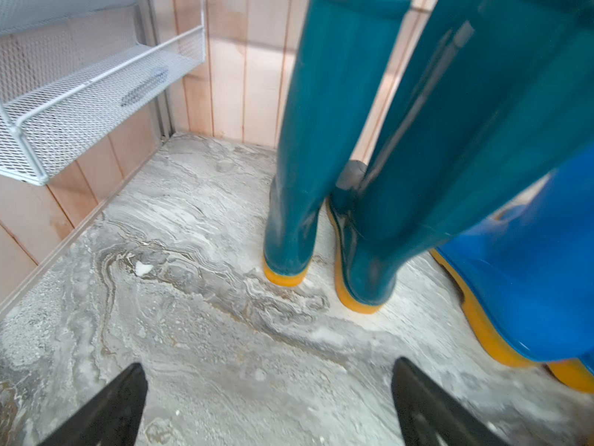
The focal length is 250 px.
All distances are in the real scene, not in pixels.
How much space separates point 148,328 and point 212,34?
0.430 m

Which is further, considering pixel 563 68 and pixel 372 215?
pixel 372 215

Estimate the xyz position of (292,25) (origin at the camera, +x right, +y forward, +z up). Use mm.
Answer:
(-10, 394, 286)

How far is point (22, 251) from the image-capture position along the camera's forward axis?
261 millimetres

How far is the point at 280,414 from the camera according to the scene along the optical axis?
0.694ft

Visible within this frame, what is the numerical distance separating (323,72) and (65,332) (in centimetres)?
30.2

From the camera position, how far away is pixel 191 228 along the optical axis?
0.328m

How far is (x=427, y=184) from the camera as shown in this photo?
0.179 meters

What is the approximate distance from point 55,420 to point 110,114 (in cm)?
26.0

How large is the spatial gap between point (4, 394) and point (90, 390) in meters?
0.067

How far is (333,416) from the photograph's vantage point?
22.0 centimetres

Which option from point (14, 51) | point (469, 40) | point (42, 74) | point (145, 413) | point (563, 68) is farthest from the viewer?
point (42, 74)

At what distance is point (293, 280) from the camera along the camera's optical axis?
0.940 feet

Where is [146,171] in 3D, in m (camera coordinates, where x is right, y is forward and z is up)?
(-0.253, 0.392, 0.081)

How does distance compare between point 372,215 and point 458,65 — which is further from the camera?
point 372,215

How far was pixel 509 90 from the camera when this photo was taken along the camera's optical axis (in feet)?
0.424

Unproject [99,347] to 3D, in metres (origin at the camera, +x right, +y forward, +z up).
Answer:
(-0.186, 0.213, -0.110)

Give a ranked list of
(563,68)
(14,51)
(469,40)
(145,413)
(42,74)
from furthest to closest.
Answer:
1. (42,74)
2. (14,51)
3. (145,413)
4. (469,40)
5. (563,68)

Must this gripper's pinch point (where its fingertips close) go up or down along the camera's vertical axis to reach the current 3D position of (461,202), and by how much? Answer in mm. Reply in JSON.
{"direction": "up", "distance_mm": 63}

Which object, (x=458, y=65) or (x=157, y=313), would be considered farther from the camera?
(x=157, y=313)

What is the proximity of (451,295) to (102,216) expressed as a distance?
1.536 ft

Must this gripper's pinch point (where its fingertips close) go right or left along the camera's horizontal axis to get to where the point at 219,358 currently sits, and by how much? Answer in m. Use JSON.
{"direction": "left", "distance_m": 0.064}

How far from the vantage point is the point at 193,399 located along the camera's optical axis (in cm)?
20.4

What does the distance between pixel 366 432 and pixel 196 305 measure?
19.2cm

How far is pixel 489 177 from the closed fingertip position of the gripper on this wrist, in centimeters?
13.9

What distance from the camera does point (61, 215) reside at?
30.4 centimetres

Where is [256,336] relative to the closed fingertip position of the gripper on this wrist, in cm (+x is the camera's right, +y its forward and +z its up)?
(-3.2, 15.6, -5.6)
